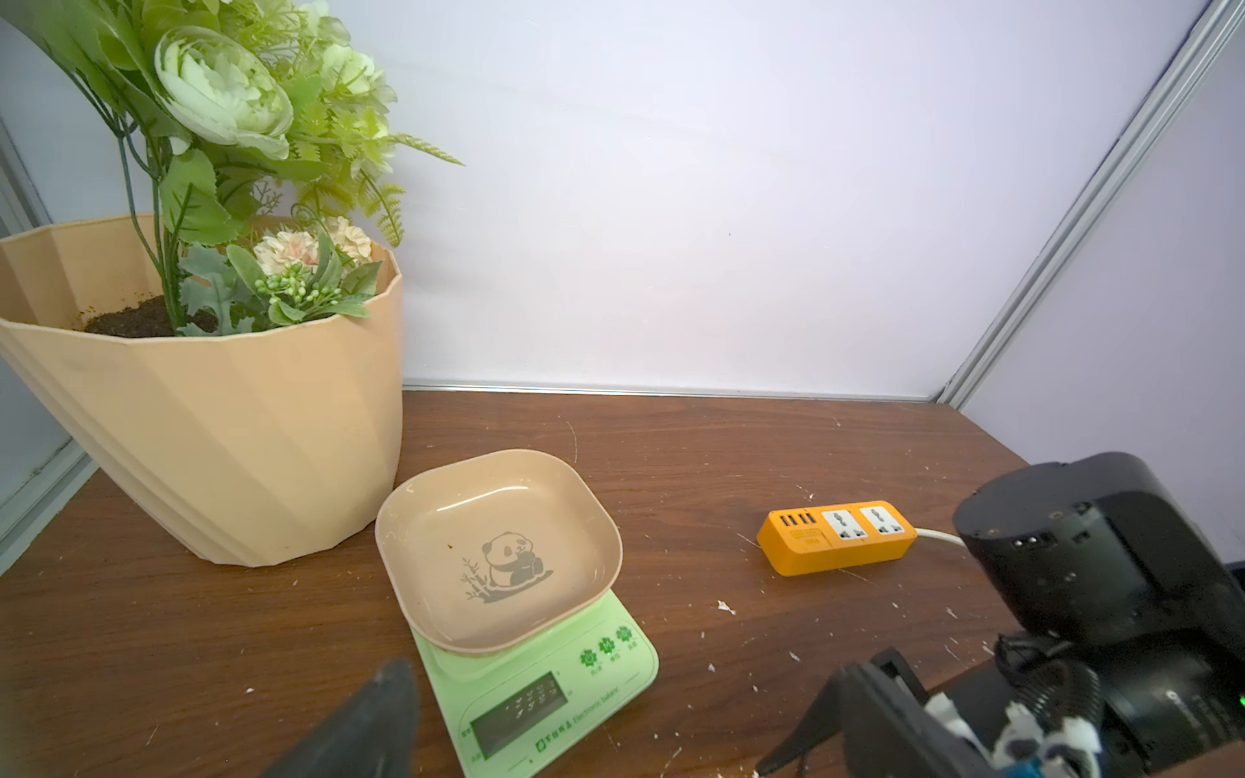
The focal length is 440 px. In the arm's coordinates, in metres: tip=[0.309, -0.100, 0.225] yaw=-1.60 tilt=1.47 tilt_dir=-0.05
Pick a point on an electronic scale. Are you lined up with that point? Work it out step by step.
Electronic scale: at (539, 672)
Going straight down, the gripper lands: below the picture
Gap right in the picture ≈ -0.016 m
Gap up in the picture ≈ 0.098 m
Picture right, in the arm's axes = (cos(yaw), sin(yaw)) = (cos(-1.60), sin(-1.60)) = (-0.029, -1.000)
Picture up, in the arm's axes = (-sin(yaw), cos(yaw)) = (1.000, -0.029)
Move = gap right * picture right + gap up * picture up = -0.016 * (-0.029, -1.000) + 0.098 * (1.000, -0.029) = (0.098, 0.013) m
New position = tip + move = (0.309, -0.100) + (0.098, 0.013) = (0.407, -0.087) m
Distance to move = sqrt(0.098^2 + 0.013^2) = 0.099 m
Lined up (within 0.02 m)? 0.099 >= 0.02, so no
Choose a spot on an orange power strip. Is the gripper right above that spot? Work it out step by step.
Orange power strip: at (838, 535)
Going straight down, the gripper lands: below the picture
Gap right in the picture ≈ 0.243 m
Gap up in the picture ≈ 0.239 m
Picture right, in the arm's axes = (cos(yaw), sin(yaw)) = (cos(-1.60), sin(-1.60)) = (-0.029, -1.000)
Picture up, in the arm's axes = (-sin(yaw), cos(yaw)) = (1.000, -0.029)
Move = gap right * picture right + gap up * picture up = 0.243 * (-0.029, -1.000) + 0.239 * (1.000, -0.029) = (0.232, -0.250) m
New position = tip + move = (0.309, -0.100) + (0.232, -0.250) = (0.541, -0.350) m
Distance to move = sqrt(0.232^2 + (-0.250)^2) = 0.341 m
Lined up (within 0.02 m)? 0.341 >= 0.02, so no
